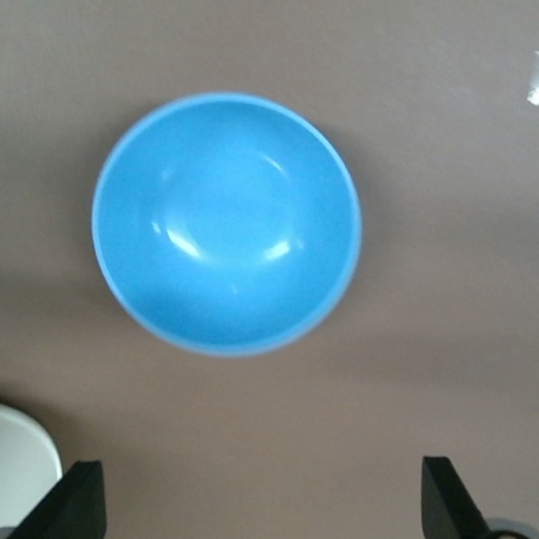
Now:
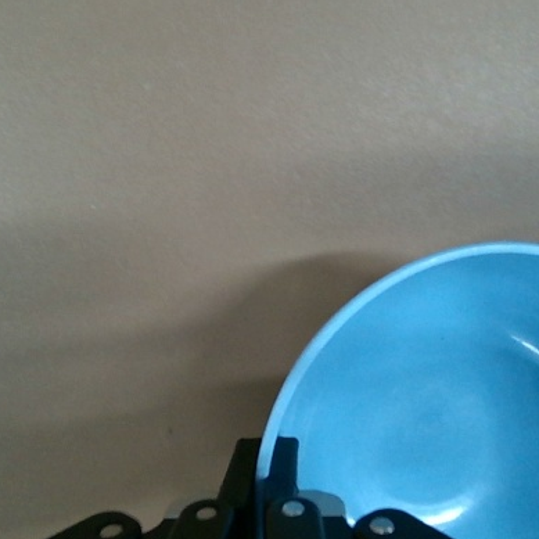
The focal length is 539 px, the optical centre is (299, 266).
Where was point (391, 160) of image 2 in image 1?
[337, 72]
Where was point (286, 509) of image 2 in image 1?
on the gripper
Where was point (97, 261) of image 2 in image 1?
[141, 81]
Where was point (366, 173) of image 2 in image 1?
[319, 76]
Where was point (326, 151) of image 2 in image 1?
[297, 54]
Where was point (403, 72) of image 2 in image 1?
[359, 18]
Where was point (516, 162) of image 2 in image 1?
[417, 97]
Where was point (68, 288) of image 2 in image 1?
[119, 93]
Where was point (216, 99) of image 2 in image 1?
[238, 1]
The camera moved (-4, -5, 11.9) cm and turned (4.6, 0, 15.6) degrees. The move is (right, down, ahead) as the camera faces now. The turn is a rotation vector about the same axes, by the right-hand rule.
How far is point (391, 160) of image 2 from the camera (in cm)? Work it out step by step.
Match in image 1: (337, 72)
Lens distortion: small
With the camera's turn undone = (337, 72) rotated by (-4.6, 0, -15.6) degrees = (290, 116)
Disparity in x = 290 - 391 = -101 px
Pixels from centre = 290 - 299 = -9 px
Depth = (focal length * move right - pixels from centre * move ahead) / disparity = (539 * (-4) - (-9) * 11.9) / (-101) = (-2156 - (-107.1)) / (-101) = -2048.9 / (-101) = 20.3 cm
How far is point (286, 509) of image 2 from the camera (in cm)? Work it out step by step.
Match in image 1: it moves with the camera, so can't triangulate
Depth ≈ 11.7 cm
